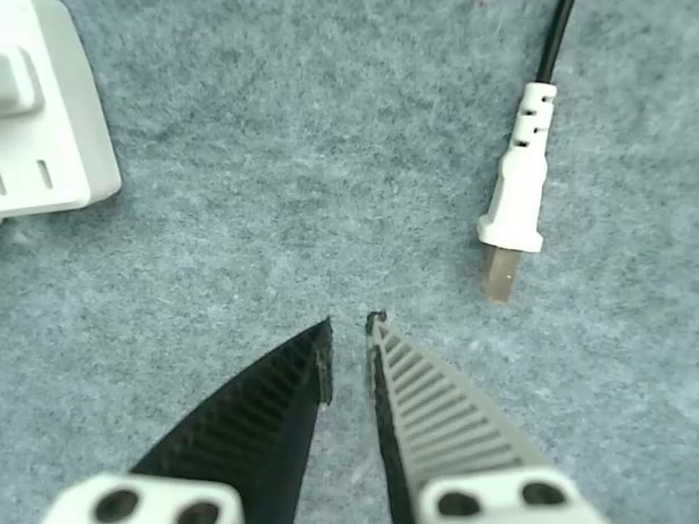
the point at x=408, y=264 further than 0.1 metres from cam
yes

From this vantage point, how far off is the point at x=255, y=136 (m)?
0.13

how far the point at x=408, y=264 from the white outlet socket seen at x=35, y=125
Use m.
0.10

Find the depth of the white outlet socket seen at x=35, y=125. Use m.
0.12

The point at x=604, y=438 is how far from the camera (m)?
0.17

